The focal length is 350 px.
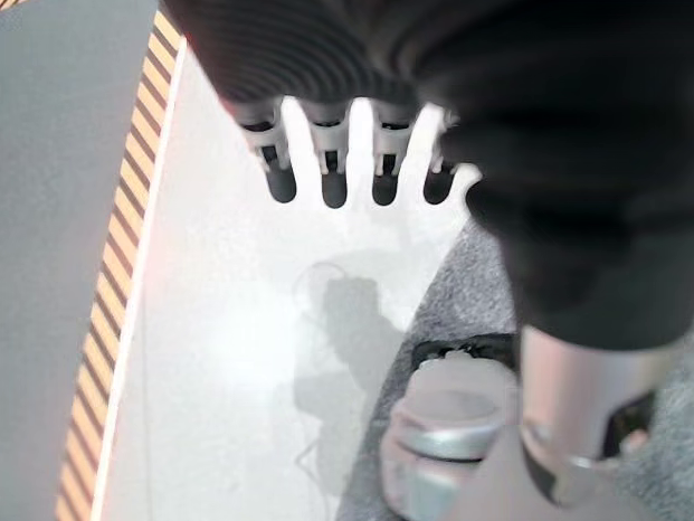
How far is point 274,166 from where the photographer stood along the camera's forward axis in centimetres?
18.2

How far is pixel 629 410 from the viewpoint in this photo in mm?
119

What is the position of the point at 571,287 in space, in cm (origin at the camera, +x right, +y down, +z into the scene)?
(5.6, 0.7, 8.6)

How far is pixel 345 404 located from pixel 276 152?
50.5 centimetres

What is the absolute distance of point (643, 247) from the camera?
7.1cm

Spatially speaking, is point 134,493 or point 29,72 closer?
point 134,493

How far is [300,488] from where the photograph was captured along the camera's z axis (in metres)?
0.564

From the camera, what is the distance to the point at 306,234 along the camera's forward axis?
0.656 m

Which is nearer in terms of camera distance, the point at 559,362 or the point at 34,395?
the point at 559,362

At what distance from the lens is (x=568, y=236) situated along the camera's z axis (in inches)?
2.86

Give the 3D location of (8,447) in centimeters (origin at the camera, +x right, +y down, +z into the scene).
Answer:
(-69.2, 38.3, 69.3)

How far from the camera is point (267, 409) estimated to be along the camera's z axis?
1.978ft

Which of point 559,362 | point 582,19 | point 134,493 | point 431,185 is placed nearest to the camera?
point 582,19

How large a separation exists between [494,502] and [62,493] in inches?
34.26

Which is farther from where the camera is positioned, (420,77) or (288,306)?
(288,306)

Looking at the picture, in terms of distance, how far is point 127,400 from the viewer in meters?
0.663

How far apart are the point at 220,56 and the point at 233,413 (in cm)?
65.8

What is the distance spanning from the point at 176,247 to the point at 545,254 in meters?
0.744

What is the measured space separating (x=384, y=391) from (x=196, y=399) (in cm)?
35.0

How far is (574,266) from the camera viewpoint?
0.258ft

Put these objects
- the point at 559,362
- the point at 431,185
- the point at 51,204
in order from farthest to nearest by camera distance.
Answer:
the point at 51,204 > the point at 431,185 > the point at 559,362

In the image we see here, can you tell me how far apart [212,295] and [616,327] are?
2.193 feet

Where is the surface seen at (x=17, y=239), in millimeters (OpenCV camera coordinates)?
(-733, -45, 793)
